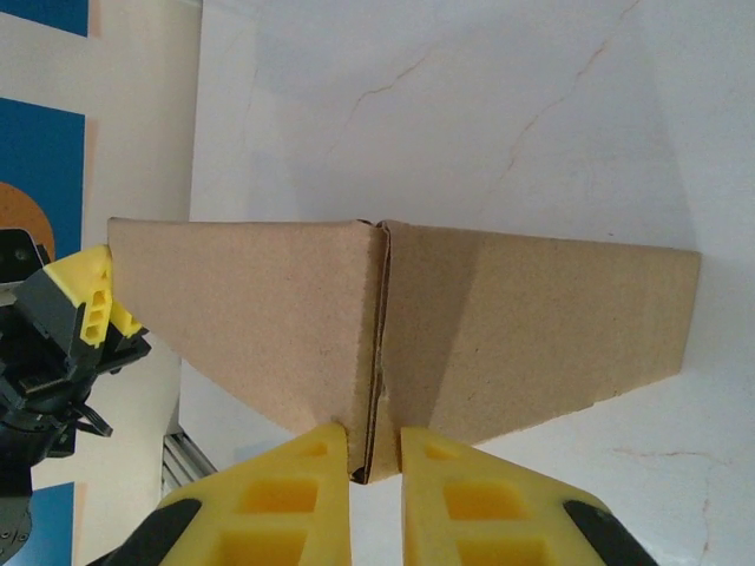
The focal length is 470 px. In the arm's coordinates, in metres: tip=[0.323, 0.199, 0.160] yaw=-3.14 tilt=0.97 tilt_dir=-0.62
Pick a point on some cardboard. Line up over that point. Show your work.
Cardboard: pixel (476, 336)
Going straight down, the gripper lands at: (482, 422)
Offset right in the picture ≈ 0.006 m
Offset up in the picture ≈ 0.023 m
Picture right, in the arm's axes = (cos(yaw), sin(yaw)) = (cos(-3.14), sin(-3.14)) = (-1.000, -0.002)
Picture up, in the arm's axes = (-sin(yaw), cos(yaw)) = (0.002, -1.000)
Move = offset right × picture right + offset up × picture up = 0.006 × (-1.000, -0.002) + 0.023 × (0.002, -1.000) = (-0.006, -0.023) m
New position = tip + move = (0.323, 0.199) + (-0.006, -0.023) = (0.317, 0.176) m
Length of the move = √((-0.006)² + (-0.023)²) = 0.024 m
Lined up before the move (within 0.02 m)? 0.024 ≥ 0.02, so no
